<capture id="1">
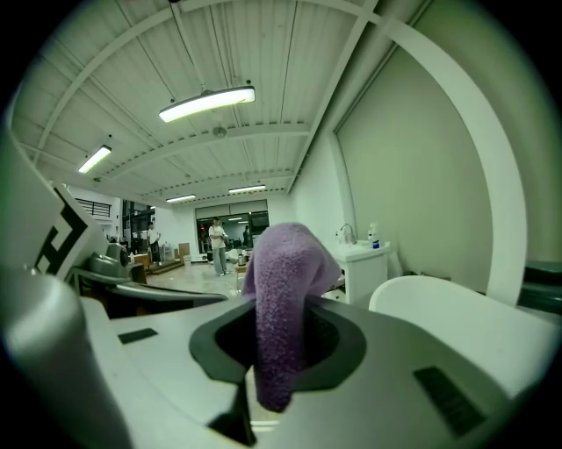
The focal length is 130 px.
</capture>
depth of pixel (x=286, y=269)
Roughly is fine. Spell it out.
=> eight centimetres
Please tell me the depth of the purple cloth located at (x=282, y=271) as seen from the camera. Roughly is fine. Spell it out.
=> eight centimetres
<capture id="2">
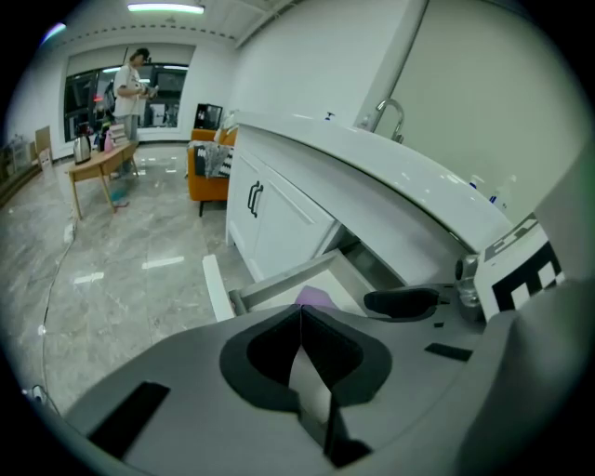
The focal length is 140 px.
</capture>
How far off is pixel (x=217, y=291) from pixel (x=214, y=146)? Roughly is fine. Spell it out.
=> one hundred two centimetres
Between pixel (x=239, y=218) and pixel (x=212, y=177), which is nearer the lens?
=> pixel (x=239, y=218)
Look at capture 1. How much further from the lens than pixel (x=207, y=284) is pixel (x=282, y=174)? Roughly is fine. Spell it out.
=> one hundred thirteen centimetres
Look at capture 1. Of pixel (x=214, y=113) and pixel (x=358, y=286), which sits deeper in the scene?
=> pixel (x=214, y=113)
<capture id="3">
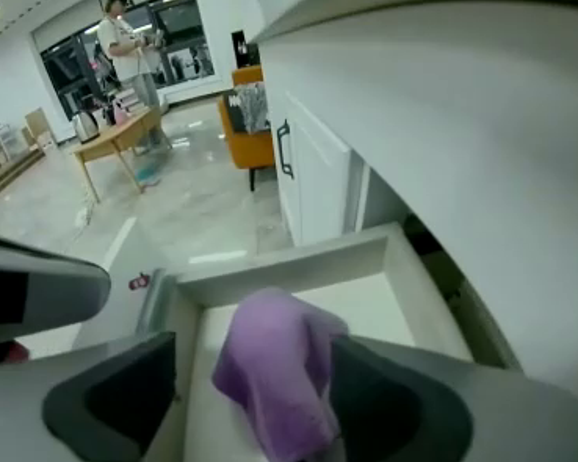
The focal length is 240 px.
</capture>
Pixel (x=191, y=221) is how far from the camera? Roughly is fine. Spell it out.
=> one hundred sixteen centimetres
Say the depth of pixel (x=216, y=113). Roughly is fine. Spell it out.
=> two hundred seventy-six centimetres
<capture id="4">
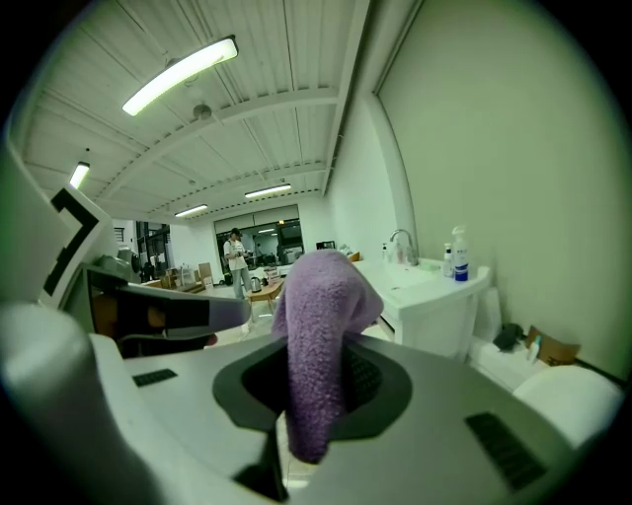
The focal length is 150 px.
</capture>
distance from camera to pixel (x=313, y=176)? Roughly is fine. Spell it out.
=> three hundred seventy-two centimetres
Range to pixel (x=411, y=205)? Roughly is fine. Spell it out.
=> one hundred fourteen centimetres
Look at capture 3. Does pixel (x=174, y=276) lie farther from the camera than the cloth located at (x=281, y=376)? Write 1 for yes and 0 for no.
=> 1
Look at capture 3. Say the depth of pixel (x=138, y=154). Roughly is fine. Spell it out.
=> two hundred three centimetres
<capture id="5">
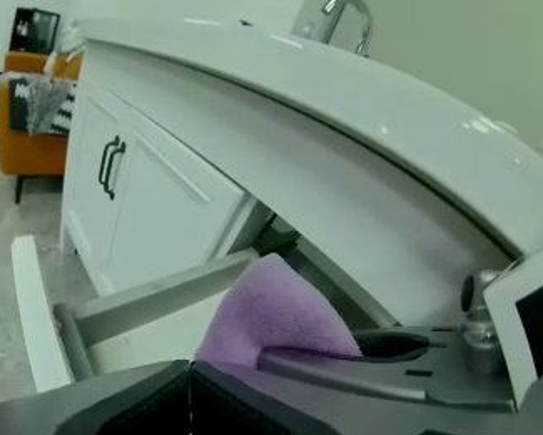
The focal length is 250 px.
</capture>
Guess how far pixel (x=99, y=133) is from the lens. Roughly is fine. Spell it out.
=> forty-four centimetres
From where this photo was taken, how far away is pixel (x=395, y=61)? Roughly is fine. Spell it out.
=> seventy-one centimetres
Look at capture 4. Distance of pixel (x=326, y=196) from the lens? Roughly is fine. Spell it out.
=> four hundred fifty-four centimetres
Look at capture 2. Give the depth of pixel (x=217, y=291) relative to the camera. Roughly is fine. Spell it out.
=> twelve centimetres
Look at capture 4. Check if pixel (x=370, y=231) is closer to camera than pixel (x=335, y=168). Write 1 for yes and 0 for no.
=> 1
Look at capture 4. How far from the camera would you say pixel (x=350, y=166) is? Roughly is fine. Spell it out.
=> two hundred centimetres
